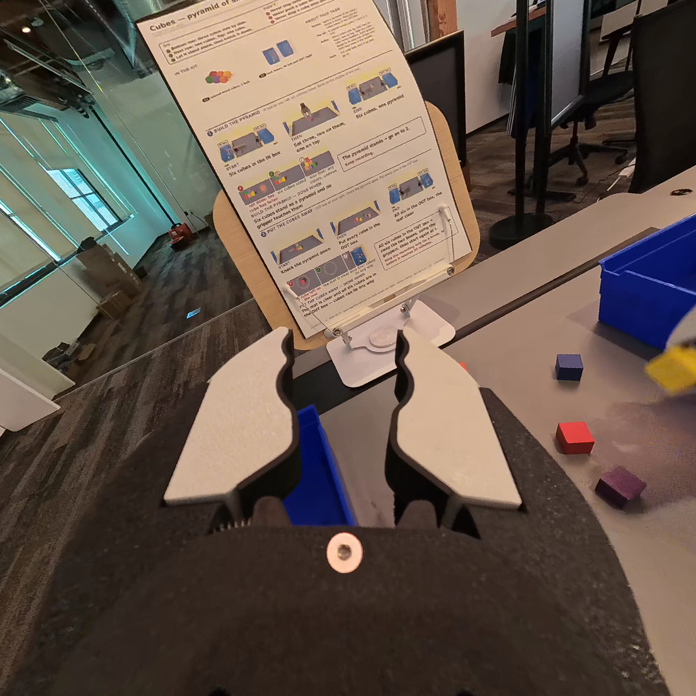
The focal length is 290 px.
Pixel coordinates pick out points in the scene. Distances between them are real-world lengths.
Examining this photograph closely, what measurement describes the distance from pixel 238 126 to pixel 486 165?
12.902ft

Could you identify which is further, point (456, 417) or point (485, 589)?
point (456, 417)

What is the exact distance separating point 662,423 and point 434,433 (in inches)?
16.21

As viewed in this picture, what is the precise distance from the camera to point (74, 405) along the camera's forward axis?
8.119 feet

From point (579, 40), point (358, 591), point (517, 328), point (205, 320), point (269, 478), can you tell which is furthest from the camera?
point (205, 320)

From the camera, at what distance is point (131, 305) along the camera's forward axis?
4199 millimetres

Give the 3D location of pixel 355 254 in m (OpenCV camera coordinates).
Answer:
(0.010, -0.130, 0.407)

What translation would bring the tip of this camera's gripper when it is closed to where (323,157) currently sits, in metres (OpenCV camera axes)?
(-0.031, -0.236, 0.229)

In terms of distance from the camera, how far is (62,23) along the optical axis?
3.648 m

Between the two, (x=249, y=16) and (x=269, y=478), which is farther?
(x=249, y=16)

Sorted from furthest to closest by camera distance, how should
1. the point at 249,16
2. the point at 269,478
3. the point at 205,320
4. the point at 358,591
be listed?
the point at 205,320 > the point at 249,16 > the point at 269,478 > the point at 358,591

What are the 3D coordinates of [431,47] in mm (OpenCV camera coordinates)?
(207, -740, 719)

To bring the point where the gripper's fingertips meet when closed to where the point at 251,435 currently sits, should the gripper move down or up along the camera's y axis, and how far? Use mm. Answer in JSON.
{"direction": "down", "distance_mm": 30}

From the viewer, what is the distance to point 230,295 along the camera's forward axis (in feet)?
10.172

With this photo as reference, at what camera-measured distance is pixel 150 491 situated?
2.43 inches

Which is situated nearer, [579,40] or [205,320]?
[579,40]

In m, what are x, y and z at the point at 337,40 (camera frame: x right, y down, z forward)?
(-0.014, -0.390, 0.370)

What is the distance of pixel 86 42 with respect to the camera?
404.1 cm

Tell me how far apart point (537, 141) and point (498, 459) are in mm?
2859

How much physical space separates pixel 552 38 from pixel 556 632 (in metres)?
1.027

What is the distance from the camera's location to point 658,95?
0.823 m

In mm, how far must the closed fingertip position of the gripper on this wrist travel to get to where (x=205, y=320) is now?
3064

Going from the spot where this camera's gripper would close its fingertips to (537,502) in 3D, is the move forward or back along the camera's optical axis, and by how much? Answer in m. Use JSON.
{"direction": "back", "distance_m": 0.083}

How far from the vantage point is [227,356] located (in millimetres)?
2186

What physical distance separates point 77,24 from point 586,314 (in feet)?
21.347

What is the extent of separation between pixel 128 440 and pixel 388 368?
2051mm

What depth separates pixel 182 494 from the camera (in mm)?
61
